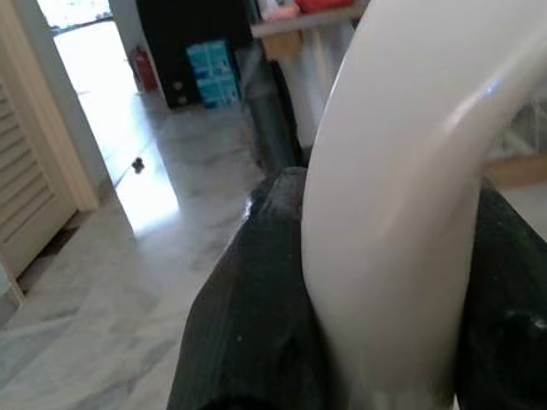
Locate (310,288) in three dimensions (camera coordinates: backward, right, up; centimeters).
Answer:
(-6.4, 0.5, -1.1)

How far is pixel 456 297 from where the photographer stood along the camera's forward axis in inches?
2.49

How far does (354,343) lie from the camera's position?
0.063 metres

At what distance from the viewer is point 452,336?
65 millimetres

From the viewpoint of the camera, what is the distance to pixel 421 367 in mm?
66

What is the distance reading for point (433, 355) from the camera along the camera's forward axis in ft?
0.215

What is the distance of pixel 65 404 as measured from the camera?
1242 millimetres

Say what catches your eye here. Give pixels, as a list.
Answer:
- dustpan handle (432, 137)

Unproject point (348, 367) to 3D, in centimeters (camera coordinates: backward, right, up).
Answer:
(-6.5, 1.0, -2.2)

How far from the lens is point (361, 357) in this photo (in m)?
0.064

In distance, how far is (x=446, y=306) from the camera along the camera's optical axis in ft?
0.206
